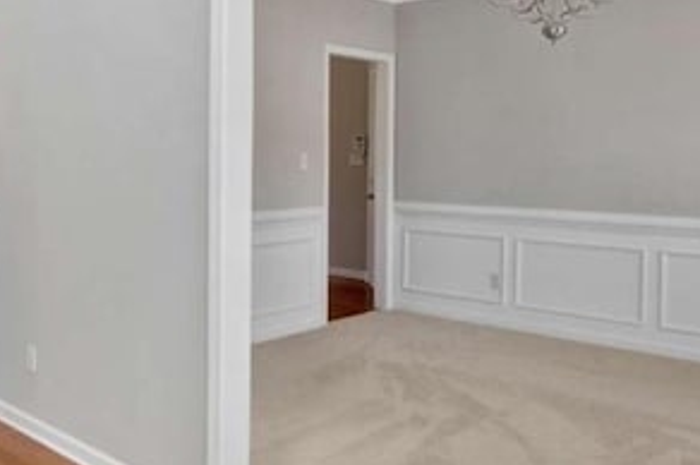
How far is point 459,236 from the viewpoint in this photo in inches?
236

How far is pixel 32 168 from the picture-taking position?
10.8ft

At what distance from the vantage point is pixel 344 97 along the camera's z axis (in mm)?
7795

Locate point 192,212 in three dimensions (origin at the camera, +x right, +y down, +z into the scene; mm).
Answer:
(-566, -75, 2634)

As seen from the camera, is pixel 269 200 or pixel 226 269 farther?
pixel 269 200

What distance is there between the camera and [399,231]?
20.7 ft

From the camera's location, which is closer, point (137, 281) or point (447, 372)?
point (137, 281)

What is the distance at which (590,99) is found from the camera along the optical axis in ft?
17.5

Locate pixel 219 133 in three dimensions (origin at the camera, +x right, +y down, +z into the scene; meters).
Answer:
(-0.45, -0.34, 2.49)

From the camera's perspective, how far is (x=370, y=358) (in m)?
4.88

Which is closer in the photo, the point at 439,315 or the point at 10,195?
the point at 10,195

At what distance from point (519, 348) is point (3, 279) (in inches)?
129

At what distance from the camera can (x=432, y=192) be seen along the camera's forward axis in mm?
6118

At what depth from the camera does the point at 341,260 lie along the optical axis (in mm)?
8006

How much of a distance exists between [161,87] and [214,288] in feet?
2.53

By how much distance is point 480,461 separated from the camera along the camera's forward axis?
11.1 ft

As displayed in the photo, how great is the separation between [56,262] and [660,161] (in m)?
3.83

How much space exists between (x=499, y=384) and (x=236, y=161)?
2470mm

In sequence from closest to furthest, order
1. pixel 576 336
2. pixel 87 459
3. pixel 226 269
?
pixel 226 269, pixel 87 459, pixel 576 336

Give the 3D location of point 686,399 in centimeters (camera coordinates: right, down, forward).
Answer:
(172, 83, 434)

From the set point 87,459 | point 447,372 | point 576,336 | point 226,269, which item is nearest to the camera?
point 226,269

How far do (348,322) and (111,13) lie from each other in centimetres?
348

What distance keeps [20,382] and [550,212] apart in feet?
12.2
